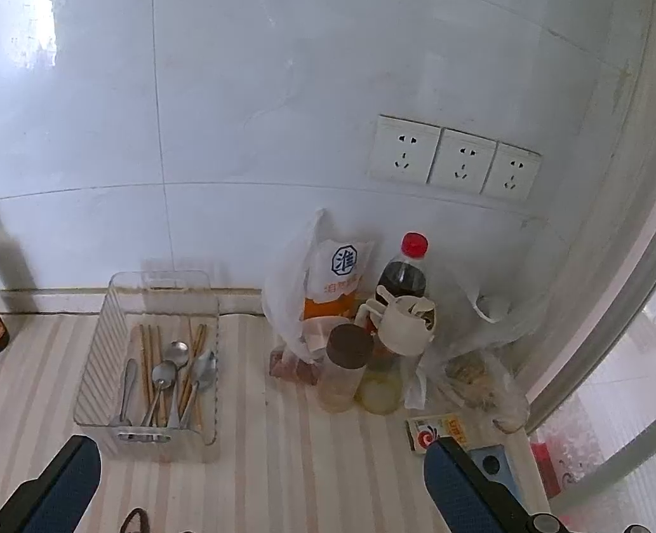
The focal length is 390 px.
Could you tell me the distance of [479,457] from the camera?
0.467m

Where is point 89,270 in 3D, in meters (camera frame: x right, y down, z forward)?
(-0.348, -0.004, 0.503)

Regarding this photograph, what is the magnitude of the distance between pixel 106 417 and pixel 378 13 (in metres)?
0.572

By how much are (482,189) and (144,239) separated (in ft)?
1.570

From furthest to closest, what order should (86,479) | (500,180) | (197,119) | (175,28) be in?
1. (500,180)
2. (197,119)
3. (175,28)
4. (86,479)

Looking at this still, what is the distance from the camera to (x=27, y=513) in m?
0.052

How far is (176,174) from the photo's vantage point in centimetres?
45.7

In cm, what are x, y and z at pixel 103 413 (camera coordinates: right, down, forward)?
(-26.5, 17.1, 38.8)

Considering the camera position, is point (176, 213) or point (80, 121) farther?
point (176, 213)

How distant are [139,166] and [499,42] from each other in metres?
0.478

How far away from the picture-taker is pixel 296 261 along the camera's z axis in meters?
0.489

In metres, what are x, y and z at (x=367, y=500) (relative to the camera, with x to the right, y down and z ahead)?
(0.055, 0.270, 0.403)

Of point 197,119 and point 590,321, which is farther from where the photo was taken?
point 590,321

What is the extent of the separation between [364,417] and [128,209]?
42.0 cm

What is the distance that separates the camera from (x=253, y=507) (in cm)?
36.7

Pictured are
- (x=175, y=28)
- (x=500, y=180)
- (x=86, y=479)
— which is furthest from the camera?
(x=500, y=180)

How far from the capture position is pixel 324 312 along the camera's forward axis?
0.518 meters

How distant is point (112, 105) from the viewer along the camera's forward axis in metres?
0.388

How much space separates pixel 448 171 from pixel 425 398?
30.8 cm

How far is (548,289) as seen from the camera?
629 millimetres

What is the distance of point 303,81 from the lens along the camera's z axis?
0.417 meters

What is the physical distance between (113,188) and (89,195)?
0.117 ft

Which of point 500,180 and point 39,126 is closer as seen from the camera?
point 39,126
